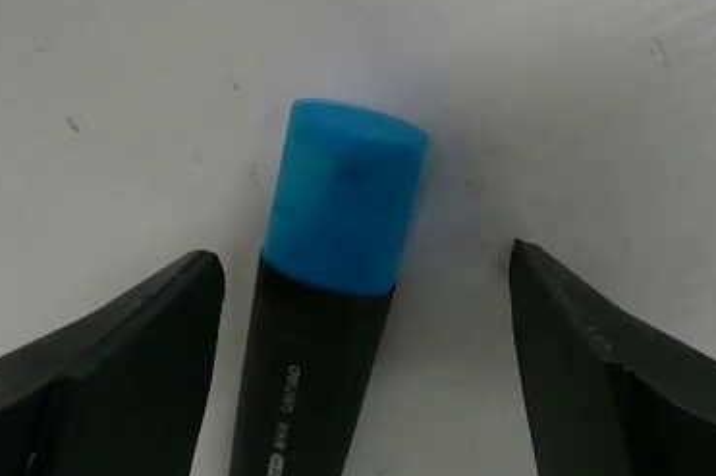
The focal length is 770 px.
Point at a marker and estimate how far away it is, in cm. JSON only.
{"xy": [352, 160], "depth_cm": 13.5}
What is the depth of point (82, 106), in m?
0.161
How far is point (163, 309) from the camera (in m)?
0.110
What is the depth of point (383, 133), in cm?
13.6
